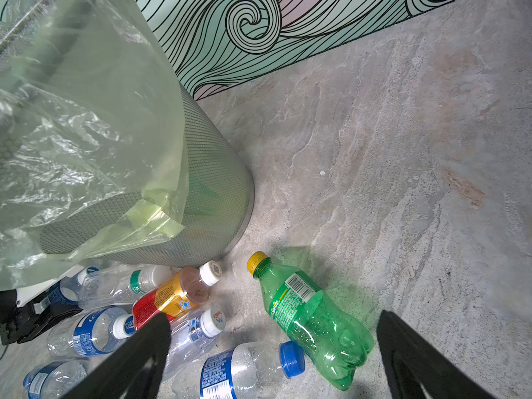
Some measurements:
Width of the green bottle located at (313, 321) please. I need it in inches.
2.3
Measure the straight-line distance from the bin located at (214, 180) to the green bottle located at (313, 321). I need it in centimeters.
18.7
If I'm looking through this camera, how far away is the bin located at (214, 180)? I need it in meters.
0.281
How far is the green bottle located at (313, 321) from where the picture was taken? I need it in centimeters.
23.1
